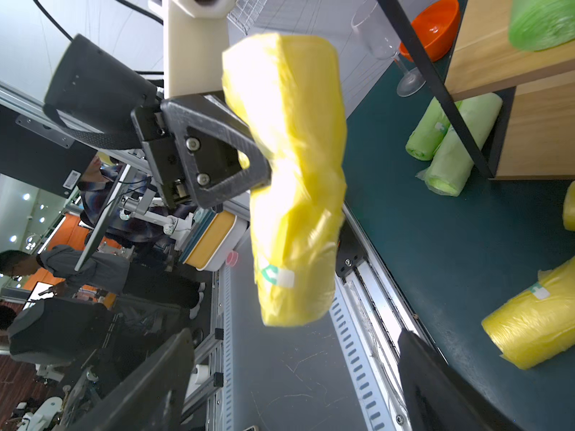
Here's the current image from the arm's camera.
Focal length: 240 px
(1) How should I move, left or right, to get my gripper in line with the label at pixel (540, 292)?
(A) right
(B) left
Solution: A
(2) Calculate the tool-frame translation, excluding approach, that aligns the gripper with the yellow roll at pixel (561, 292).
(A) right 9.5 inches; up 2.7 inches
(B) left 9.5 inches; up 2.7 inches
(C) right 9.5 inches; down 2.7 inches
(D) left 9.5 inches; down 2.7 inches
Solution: C
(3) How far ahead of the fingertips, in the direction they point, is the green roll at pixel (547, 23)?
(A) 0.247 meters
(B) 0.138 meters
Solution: B
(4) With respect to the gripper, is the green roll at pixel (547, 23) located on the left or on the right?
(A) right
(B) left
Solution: A
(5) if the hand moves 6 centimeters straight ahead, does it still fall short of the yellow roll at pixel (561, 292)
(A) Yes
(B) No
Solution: A
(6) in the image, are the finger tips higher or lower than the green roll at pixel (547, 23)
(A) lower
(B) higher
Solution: A
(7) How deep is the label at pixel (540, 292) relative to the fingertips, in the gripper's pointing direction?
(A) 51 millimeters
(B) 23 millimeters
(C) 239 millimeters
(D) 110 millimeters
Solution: D
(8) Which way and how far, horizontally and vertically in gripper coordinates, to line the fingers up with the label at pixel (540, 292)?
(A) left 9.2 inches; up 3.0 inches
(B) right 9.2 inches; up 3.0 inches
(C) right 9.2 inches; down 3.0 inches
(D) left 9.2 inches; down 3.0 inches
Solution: C
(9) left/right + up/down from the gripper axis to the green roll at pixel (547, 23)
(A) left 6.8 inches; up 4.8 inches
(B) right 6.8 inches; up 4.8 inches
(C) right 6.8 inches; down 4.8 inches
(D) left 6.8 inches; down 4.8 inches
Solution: B
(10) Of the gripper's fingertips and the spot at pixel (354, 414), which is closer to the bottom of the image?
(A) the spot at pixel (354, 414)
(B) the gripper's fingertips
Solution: A
